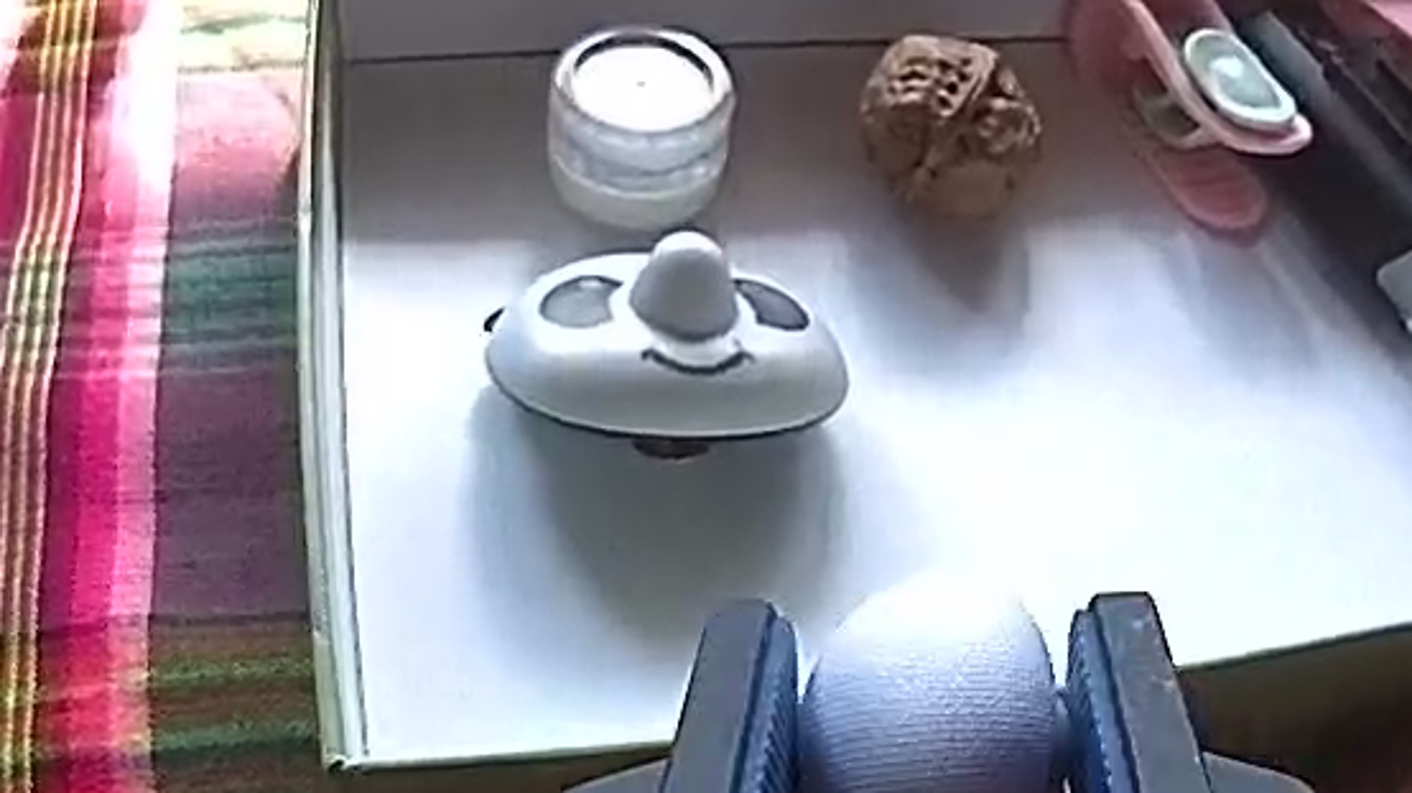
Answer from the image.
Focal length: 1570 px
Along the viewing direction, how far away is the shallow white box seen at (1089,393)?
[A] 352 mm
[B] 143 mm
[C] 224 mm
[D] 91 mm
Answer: C
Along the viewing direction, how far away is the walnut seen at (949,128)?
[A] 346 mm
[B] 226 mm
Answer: B
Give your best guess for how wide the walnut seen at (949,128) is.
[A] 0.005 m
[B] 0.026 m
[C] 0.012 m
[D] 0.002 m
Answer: B
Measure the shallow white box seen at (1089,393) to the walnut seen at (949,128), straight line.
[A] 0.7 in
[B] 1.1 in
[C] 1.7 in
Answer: C
